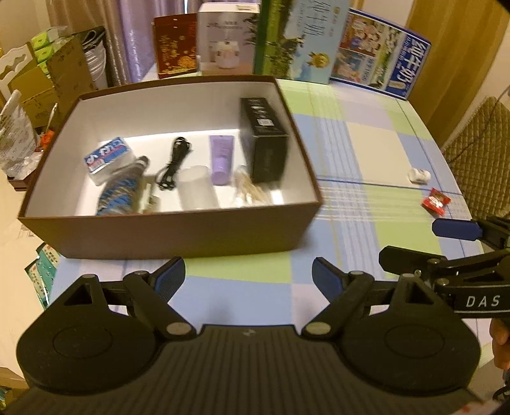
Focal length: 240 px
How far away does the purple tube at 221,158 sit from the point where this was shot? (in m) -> Somewhere near 0.353 metres.
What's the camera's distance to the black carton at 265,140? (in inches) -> The black carton at 265,140 sits about 11.2 inches away.
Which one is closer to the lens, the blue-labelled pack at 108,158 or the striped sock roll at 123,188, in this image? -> The striped sock roll is closest.
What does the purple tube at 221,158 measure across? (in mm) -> Something like 33 millimetres.
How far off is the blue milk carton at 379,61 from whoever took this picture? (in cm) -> Roughly 49.8 centimetres from the viewpoint.
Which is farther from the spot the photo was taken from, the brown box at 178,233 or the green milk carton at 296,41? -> The green milk carton is farther.
